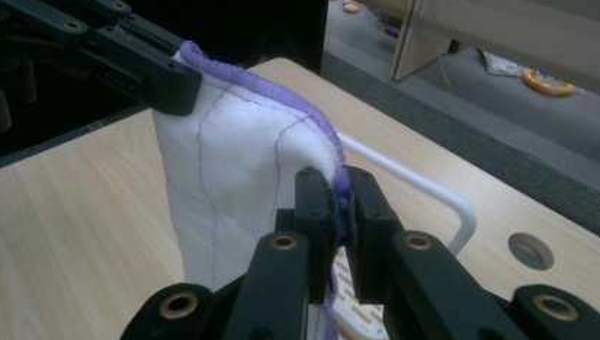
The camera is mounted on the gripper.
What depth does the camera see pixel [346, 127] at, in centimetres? I'd say 51.4cm.
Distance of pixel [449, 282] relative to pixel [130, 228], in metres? approx 0.389m
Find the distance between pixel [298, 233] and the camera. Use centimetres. 7.7cm, roughly.
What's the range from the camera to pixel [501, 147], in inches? The camera is 56.4in from pixel [501, 147].
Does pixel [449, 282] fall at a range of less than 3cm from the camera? no
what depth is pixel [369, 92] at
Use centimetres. It's about 170.0cm away.
